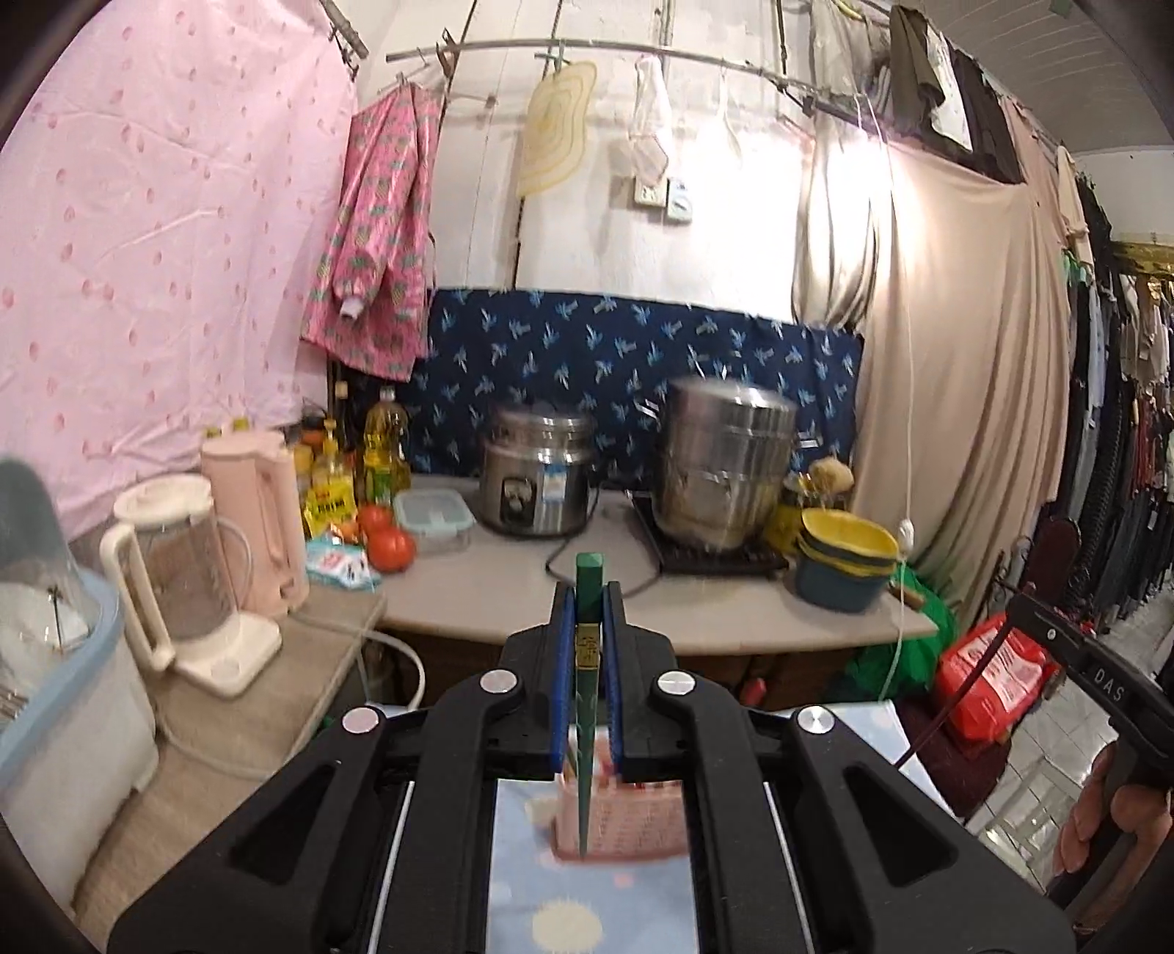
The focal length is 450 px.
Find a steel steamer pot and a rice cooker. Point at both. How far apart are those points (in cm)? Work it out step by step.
Steel steamer pot: at (723, 470), depth ≈ 79.7 cm
Rice cooker: at (539, 478), depth ≈ 87.5 cm
Offset across the image ≈ 34.1 cm
Depth offset = 87.5 − 79.7 = 7.8 cm
Total distance = √(offset across the image² + depth offset²) = √(34.1² + 7.8²) = 35.0 cm
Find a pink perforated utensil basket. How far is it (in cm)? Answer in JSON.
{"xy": [624, 821], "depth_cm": 29.4}
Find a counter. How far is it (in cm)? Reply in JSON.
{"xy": [704, 609], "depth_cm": 74.8}
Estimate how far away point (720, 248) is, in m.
1.12
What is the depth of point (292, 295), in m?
0.78
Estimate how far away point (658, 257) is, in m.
1.12
